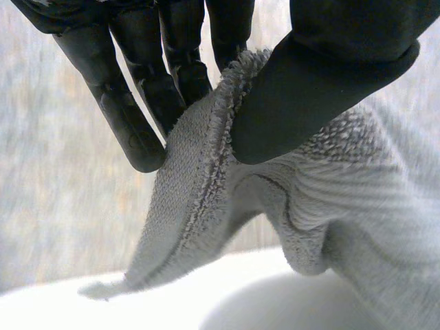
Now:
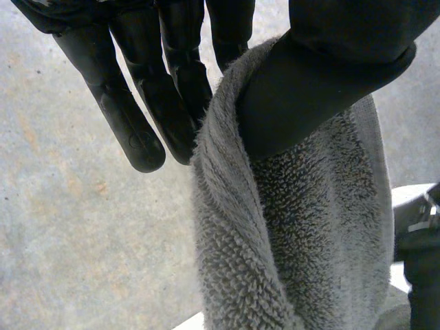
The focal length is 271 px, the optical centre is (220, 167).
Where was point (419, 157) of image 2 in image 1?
out of view
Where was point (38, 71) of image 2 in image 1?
out of view
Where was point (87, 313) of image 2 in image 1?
[82, 210]
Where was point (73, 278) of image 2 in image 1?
[80, 168]
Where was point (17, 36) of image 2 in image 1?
out of view
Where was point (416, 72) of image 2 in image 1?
out of view
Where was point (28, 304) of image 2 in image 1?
[27, 175]
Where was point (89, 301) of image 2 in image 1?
[88, 198]
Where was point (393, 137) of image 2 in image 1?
out of view
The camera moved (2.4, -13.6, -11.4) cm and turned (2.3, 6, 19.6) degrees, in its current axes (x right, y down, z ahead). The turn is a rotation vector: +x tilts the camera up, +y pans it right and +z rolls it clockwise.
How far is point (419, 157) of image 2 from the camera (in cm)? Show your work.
Same point in image 1: out of view, so can't triangulate
Depth by eye ≈ 104.2 cm
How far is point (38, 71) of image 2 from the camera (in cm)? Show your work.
Same point in image 1: out of view, so can't triangulate
Depth by eye ≈ 68.0 cm
